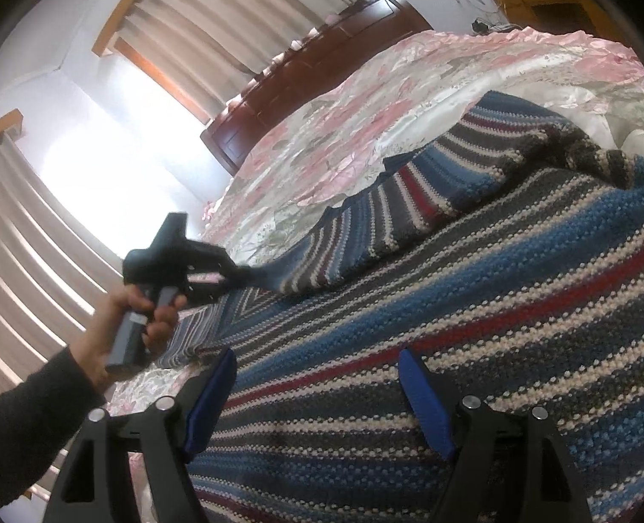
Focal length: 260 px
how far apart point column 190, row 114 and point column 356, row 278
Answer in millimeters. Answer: ~2176 millimeters
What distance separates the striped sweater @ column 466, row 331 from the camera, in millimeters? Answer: ~111 millimeters
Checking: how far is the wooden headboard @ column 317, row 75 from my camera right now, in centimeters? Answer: ~138.5 centimeters
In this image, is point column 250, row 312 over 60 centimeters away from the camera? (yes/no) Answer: No
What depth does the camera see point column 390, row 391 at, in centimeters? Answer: ~11.9 centimeters
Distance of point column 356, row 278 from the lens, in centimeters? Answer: ~23.1 centimeters
